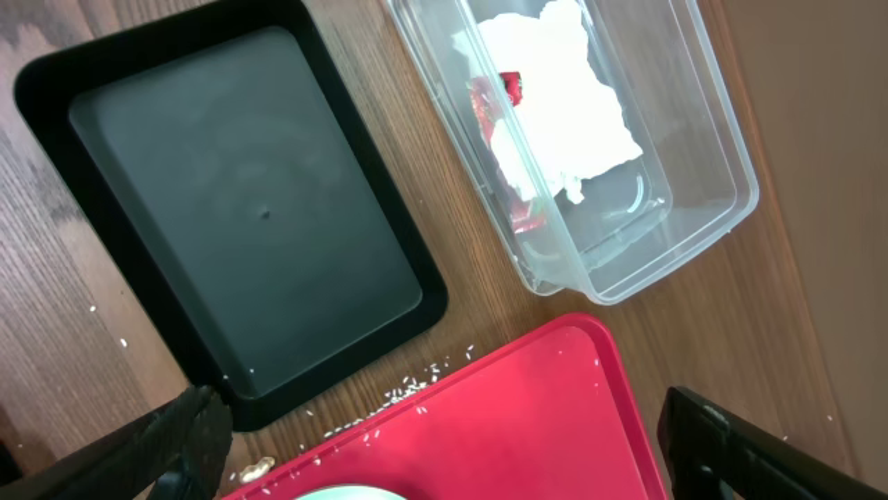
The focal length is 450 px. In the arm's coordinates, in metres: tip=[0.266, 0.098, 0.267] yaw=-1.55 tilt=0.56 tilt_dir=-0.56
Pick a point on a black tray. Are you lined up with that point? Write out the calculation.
Black tray: at (192, 117)
Spot straight below the gripper: (330, 294)
Error right in the image ≈ -0.100 m
Error up in the image ≈ 0.131 m
Image right, in the arm's axes = (cos(yaw), sin(yaw)) = (cos(-1.55), sin(-1.55)) = (0.021, -1.000)
Image up, in the arm's axes = (-sin(yaw), cos(yaw)) = (1.000, 0.021)
Move = error right × image right + error up × image up = -0.100 × (0.021, -1.000) + 0.131 × (1.000, 0.021) = (0.129, 0.103) m
Goal = tip + move = (0.266, 0.098) + (0.129, 0.103) = (0.395, 0.201) m
Distance to move = √(0.129² + 0.103²) = 0.165 m
Lined up (within 0.02 m)? 0.165 ≥ 0.02, so no
